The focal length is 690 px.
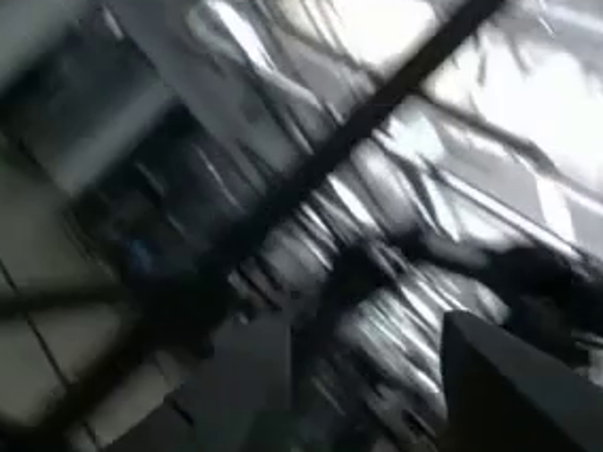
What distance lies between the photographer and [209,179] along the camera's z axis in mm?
5096

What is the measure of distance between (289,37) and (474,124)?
1.557 m

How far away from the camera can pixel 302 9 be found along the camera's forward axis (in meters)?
4.775

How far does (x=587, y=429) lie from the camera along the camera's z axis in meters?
0.067

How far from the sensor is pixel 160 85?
16.396 ft

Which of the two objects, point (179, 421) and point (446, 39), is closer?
point (179, 421)

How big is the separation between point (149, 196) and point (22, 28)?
147.1 cm

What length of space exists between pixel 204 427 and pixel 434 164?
488.2cm

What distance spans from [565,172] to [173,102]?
9.014ft

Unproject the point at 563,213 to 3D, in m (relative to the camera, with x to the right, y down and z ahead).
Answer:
(1.655, -0.080, 4.326)

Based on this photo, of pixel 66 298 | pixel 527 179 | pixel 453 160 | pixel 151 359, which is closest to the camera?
pixel 66 298

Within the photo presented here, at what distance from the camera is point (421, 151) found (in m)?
4.865

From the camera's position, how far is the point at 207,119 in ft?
16.623

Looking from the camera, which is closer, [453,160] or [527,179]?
[527,179]

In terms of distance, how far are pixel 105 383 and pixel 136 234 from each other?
15.113 feet

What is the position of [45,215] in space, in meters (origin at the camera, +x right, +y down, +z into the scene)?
(-1.839, -0.076, 4.937)

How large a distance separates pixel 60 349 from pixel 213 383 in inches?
152.10

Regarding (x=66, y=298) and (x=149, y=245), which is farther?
(x=149, y=245)

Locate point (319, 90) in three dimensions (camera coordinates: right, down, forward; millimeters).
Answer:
(133, -1001, 5069)

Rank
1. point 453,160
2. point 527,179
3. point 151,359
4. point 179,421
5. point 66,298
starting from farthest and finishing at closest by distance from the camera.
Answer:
point 453,160 → point 527,179 → point 151,359 → point 66,298 → point 179,421

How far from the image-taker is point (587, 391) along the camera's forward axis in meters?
0.077

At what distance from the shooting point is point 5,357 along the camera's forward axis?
120.95 inches

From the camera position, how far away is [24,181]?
4.928 m
